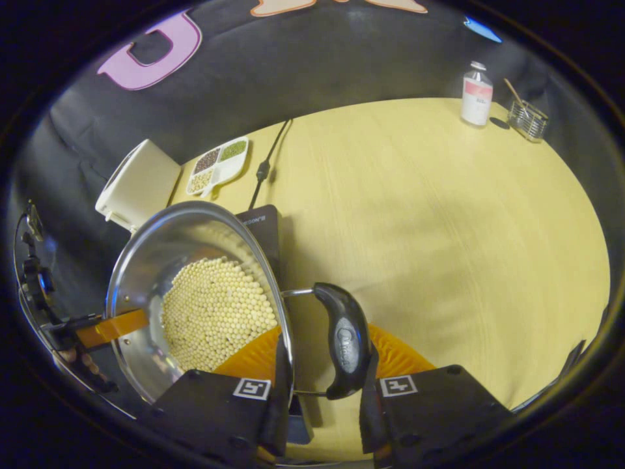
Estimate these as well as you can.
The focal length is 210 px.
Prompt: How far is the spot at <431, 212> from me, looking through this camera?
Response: 9.5in.

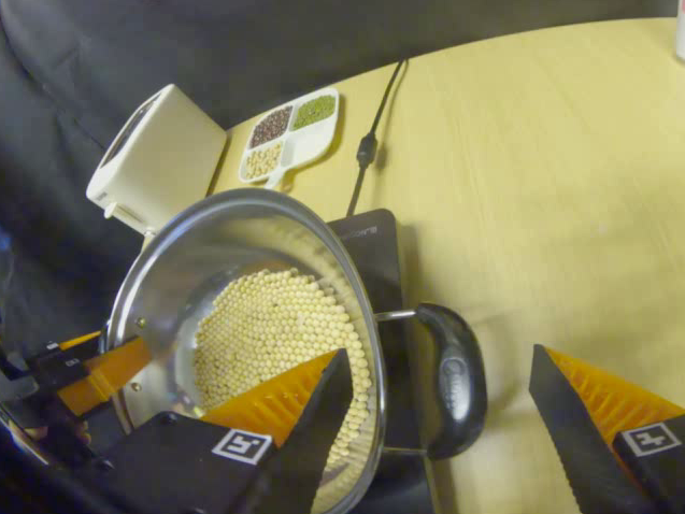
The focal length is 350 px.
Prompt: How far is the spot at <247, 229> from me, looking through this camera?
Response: 10.0in.

